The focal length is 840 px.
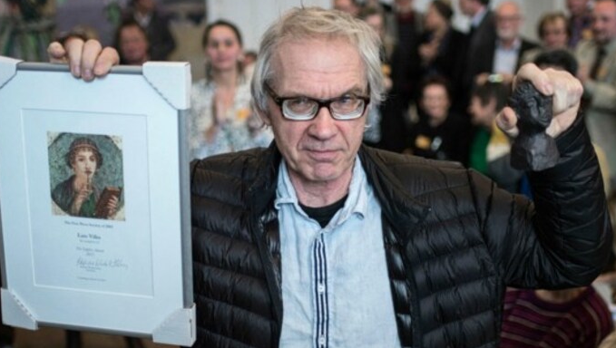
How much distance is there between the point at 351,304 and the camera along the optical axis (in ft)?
5.77

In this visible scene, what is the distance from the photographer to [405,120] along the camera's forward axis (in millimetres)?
6339

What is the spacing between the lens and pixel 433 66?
7.25 meters

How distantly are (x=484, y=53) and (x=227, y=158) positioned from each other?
520cm

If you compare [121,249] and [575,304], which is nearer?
[121,249]

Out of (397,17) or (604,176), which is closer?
(604,176)

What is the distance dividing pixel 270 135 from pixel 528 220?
105 inches

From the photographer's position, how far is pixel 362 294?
1.76 m

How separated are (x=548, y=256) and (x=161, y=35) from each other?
6.38 metres

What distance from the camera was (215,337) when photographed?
1811 millimetres

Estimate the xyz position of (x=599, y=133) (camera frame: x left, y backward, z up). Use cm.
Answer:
(-187, -535, 26)

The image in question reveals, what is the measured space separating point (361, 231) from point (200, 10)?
6916mm

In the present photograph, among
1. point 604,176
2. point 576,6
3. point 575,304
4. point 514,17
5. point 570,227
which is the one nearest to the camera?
point 570,227

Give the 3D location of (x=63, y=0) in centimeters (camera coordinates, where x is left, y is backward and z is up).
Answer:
(174, -598, 124)

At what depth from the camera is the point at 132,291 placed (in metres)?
1.71

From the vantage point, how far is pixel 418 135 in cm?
558

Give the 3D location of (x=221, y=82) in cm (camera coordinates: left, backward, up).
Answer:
(46, -447, 49)

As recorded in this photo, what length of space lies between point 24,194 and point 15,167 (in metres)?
0.06

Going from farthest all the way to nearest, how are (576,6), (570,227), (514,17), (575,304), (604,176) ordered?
(576,6)
(514,17)
(604,176)
(575,304)
(570,227)

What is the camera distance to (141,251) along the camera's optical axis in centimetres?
169

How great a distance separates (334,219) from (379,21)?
522 centimetres

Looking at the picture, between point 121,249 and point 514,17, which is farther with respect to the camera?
point 514,17

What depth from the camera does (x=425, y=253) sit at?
175 cm
